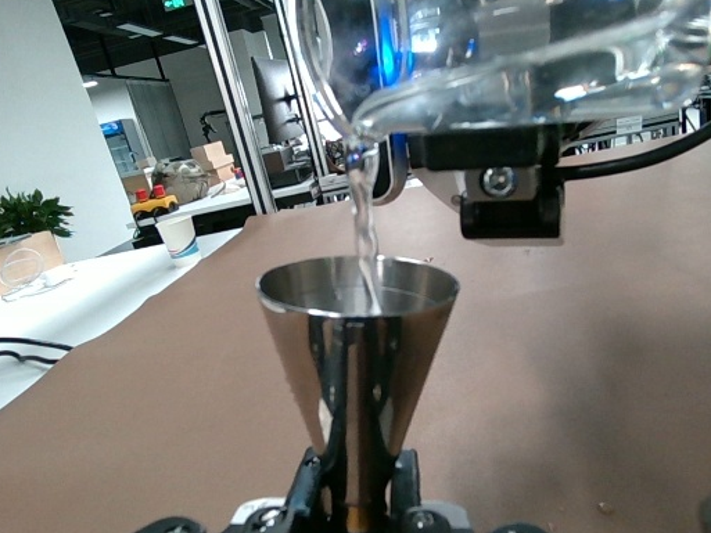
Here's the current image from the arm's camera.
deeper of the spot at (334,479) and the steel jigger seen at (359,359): spot at (334,479)
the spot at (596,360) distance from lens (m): 0.354
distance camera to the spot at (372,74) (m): 0.189
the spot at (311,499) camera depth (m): 0.131
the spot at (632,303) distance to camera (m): 0.421
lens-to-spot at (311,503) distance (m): 0.129
